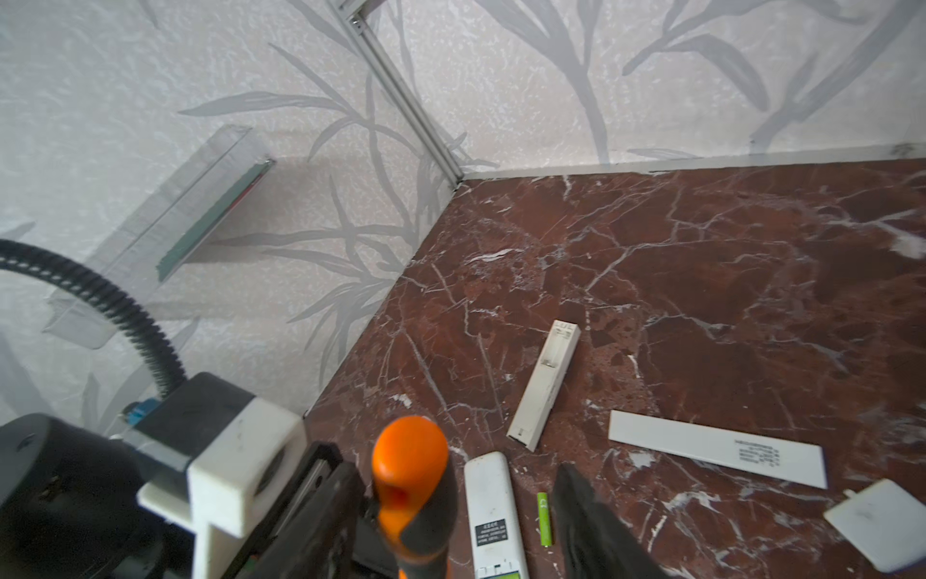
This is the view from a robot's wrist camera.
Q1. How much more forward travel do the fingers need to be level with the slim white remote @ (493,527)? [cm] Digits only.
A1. 14.0

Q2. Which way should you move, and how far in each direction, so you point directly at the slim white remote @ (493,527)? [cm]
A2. right 4.8, down 27.5

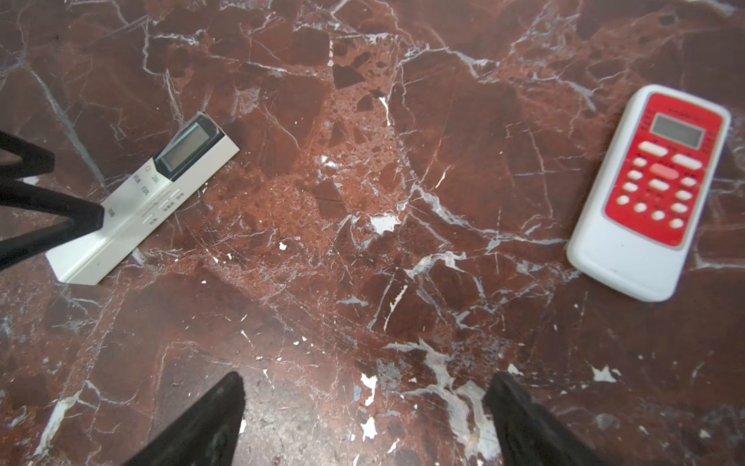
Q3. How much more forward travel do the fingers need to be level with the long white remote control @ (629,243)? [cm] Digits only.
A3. 7.3

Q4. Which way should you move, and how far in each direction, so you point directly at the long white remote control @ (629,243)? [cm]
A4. right 16.1, up 1.3

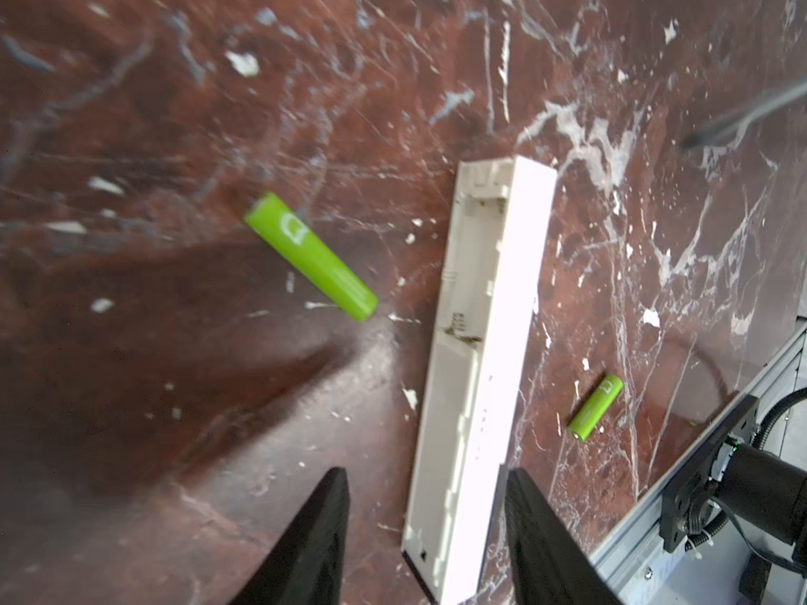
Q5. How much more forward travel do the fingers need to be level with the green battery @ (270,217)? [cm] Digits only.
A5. 2.8

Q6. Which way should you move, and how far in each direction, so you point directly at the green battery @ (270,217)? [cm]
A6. left 4.0, up 6.2

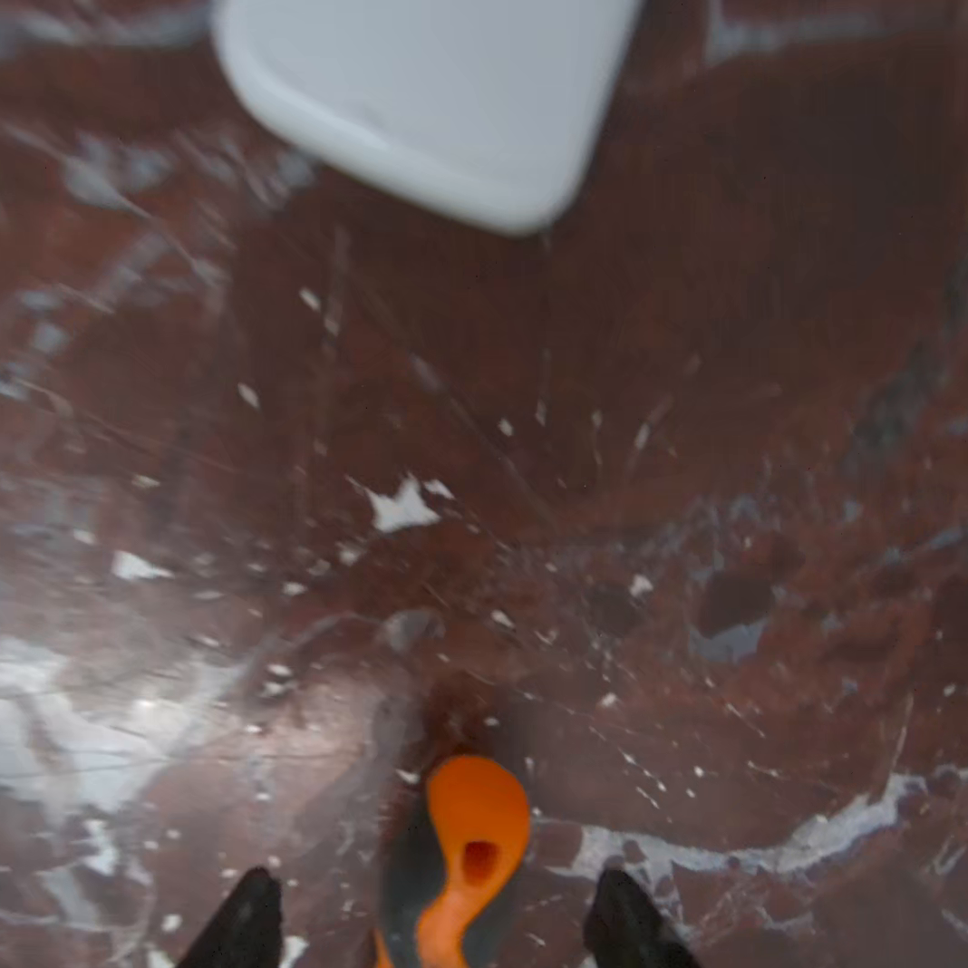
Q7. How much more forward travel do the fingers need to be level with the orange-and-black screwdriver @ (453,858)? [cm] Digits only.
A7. 1.2

